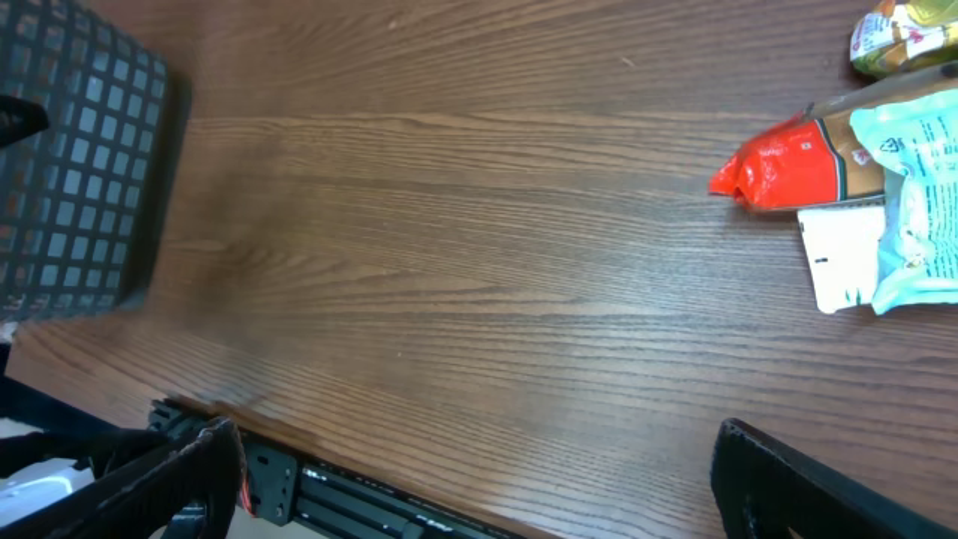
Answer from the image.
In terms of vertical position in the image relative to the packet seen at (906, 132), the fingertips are further down.
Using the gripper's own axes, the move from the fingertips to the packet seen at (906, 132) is 0.248 metres to the right, 0.027 metres up and 0.215 metres forward.
